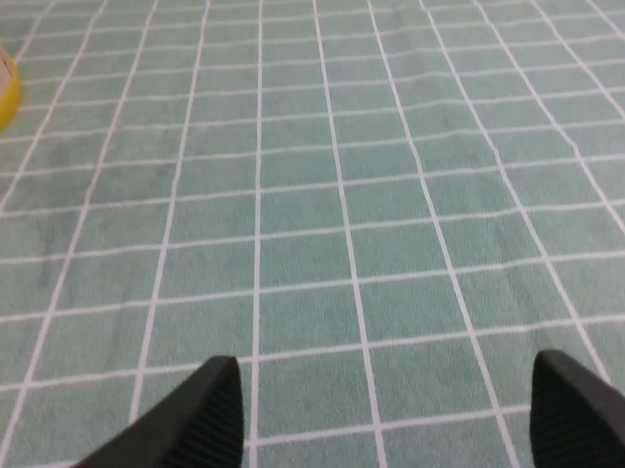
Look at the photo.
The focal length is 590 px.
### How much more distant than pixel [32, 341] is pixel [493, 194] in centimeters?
4.7

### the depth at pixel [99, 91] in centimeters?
44.6

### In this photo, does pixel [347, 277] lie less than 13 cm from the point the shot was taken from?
Nope

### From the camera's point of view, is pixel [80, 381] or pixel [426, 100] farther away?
pixel [426, 100]

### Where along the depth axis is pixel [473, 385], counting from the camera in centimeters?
23.6

